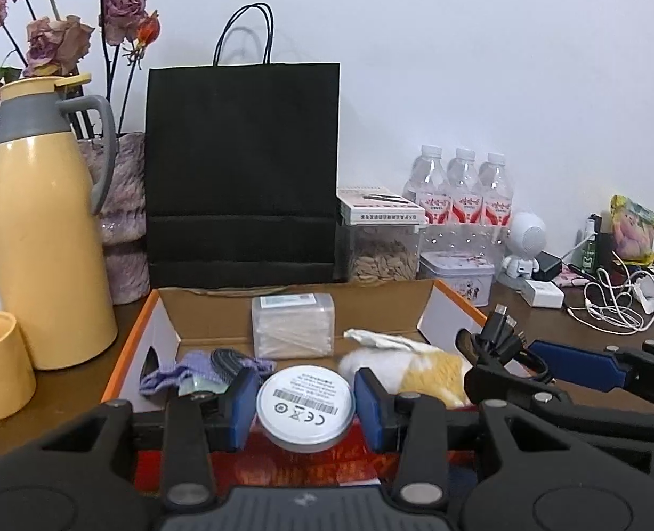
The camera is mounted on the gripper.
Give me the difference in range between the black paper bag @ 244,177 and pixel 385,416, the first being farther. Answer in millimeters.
389

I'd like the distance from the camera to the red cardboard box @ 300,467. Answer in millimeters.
231

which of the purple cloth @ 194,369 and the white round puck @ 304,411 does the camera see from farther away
purple cloth

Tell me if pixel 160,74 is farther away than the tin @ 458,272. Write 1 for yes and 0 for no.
0

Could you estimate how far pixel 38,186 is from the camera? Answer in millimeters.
306

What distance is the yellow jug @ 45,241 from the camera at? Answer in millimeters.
319

